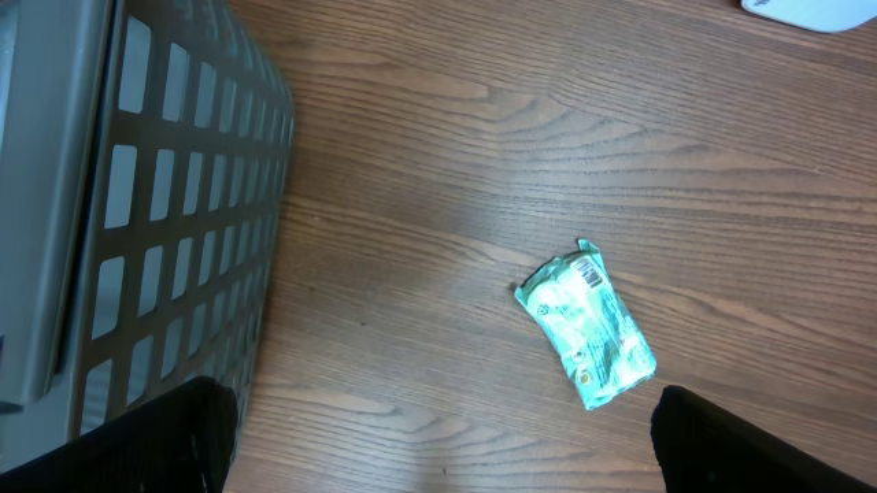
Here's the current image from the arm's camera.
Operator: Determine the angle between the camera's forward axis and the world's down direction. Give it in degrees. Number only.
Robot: 8
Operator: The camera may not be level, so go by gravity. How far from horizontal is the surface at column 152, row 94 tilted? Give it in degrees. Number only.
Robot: 81
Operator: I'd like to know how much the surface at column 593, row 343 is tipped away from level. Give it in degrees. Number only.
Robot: 14
